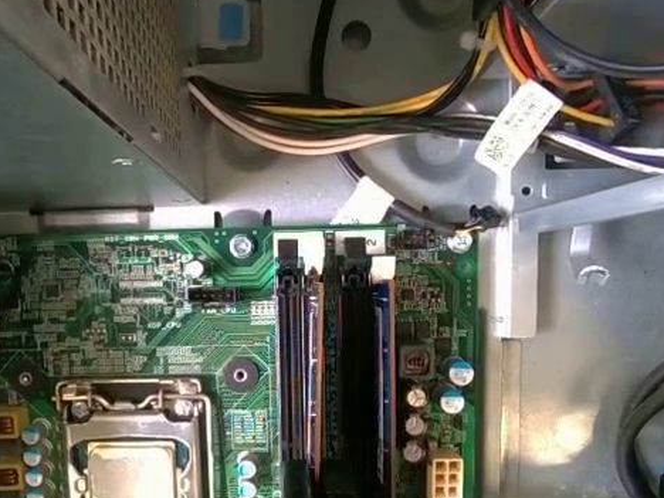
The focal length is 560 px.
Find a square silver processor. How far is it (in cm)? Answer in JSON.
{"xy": [132, 481], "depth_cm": 19.2}
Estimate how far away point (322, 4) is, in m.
0.19
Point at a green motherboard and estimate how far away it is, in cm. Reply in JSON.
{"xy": [31, 396], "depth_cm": 19.5}
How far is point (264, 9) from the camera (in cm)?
18.9
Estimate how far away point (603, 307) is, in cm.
20.3
